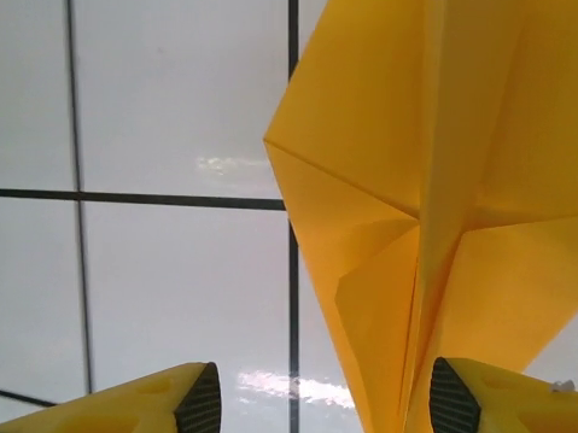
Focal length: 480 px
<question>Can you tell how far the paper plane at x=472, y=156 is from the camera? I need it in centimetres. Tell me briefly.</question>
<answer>The depth of the paper plane at x=472, y=156 is 12.5 centimetres.</answer>
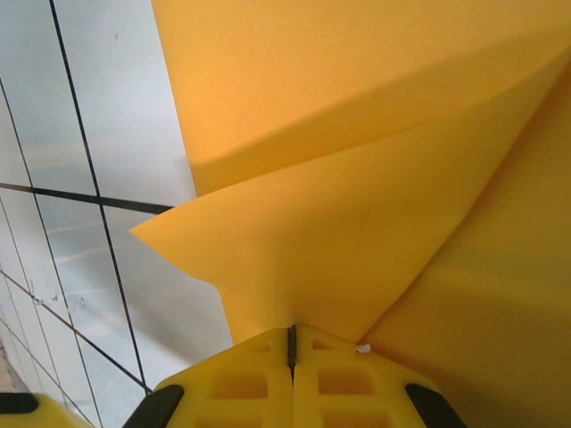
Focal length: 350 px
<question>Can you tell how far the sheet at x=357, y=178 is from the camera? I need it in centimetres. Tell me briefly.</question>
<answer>The depth of the sheet at x=357, y=178 is 6.9 centimetres.</answer>
